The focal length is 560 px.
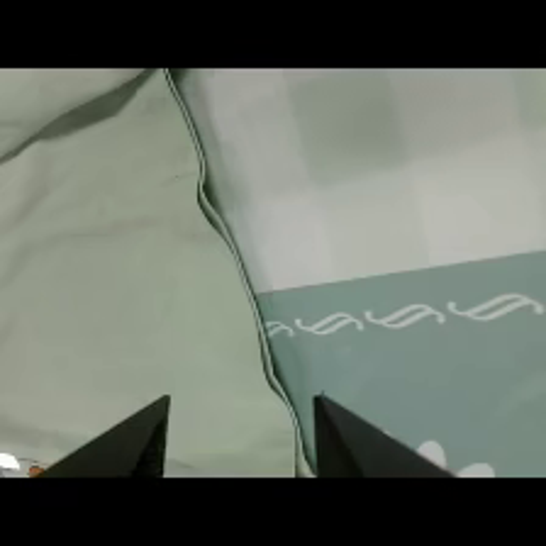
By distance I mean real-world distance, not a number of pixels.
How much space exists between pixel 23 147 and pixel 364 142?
213mm

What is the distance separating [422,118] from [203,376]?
0.579 ft

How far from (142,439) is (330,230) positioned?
0.129 metres

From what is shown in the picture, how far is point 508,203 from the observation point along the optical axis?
0.657 ft

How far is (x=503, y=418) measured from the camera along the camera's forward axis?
0.743 ft

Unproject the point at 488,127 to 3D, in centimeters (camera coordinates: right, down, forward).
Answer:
(8.8, -6.1, 19.6)

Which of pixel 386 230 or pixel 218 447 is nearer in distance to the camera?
pixel 386 230

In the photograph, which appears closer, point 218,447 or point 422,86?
point 422,86

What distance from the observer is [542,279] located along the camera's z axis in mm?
202

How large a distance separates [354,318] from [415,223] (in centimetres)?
5.0

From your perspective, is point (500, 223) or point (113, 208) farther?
point (113, 208)

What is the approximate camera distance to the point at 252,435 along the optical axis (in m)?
0.308

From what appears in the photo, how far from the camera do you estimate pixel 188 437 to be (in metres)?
0.336

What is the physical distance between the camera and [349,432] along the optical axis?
160mm

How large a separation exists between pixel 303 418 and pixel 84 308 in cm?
15.9

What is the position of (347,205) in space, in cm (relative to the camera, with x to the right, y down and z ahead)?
(4.6, -4.1, 23.4)

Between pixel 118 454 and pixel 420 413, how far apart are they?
0.498 ft

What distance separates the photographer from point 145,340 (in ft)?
1.091

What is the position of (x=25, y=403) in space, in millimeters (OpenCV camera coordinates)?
(-162, 77, 430)

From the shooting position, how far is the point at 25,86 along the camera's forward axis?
0.310 meters

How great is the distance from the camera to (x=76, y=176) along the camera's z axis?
31.6cm
